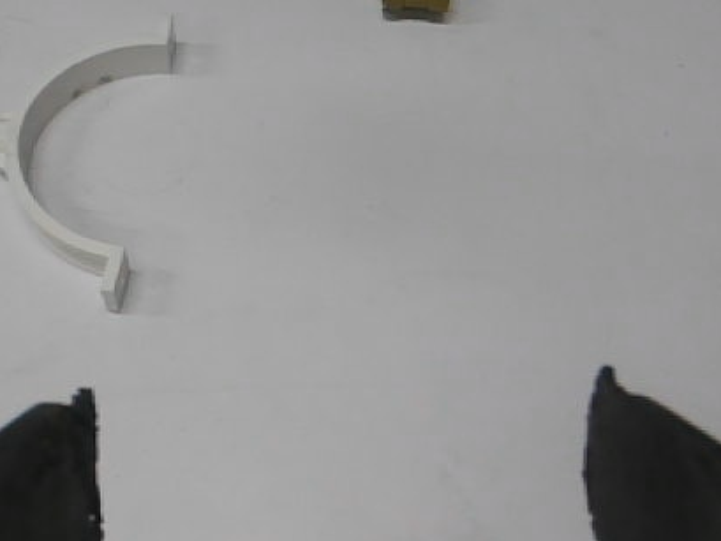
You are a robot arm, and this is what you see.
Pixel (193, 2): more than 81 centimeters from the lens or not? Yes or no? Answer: No
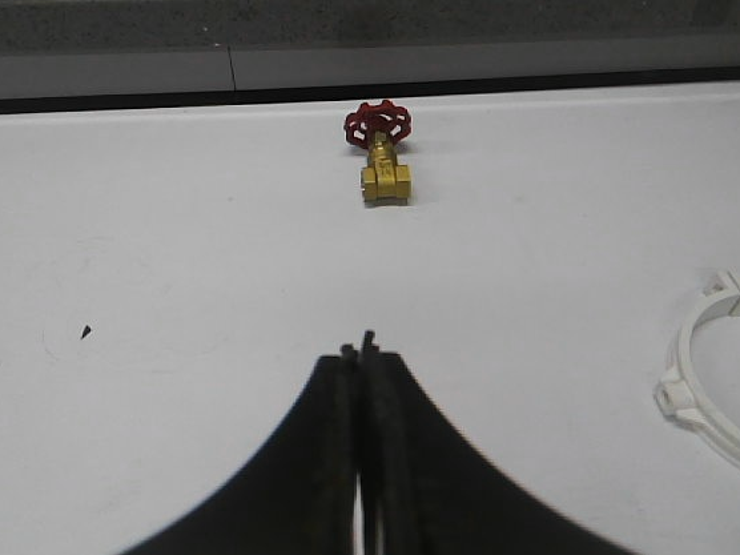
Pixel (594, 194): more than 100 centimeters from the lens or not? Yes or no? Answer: No
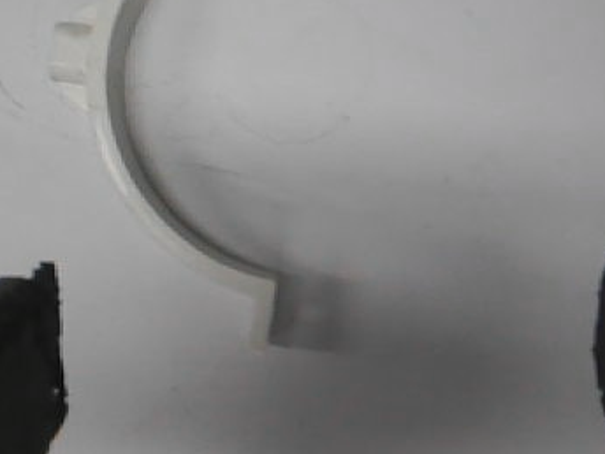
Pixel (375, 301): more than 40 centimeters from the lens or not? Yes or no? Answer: No
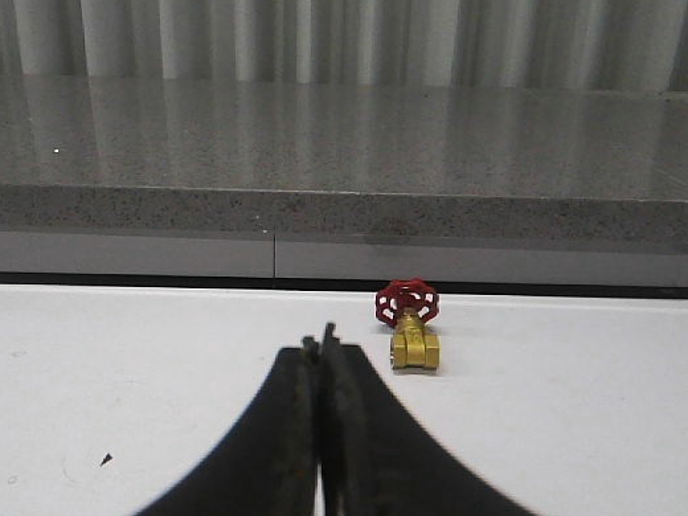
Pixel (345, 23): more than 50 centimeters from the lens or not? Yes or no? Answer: Yes
